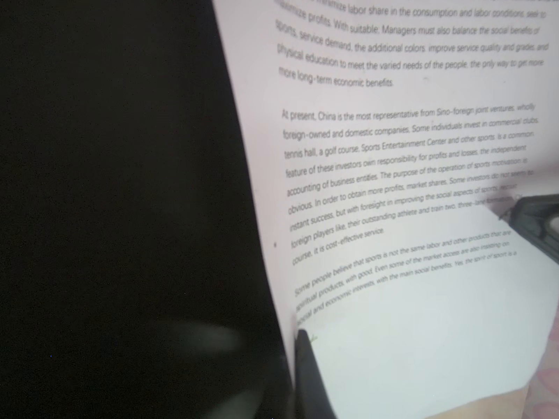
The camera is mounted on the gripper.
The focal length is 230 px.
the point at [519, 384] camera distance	172 mm
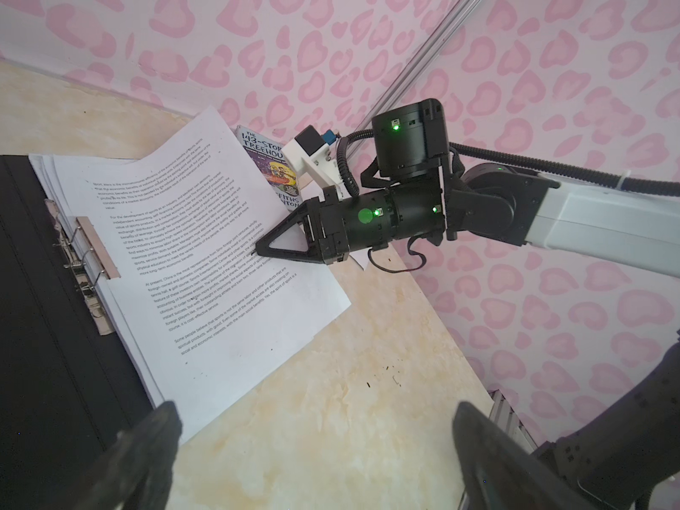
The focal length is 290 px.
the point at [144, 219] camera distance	318 mm
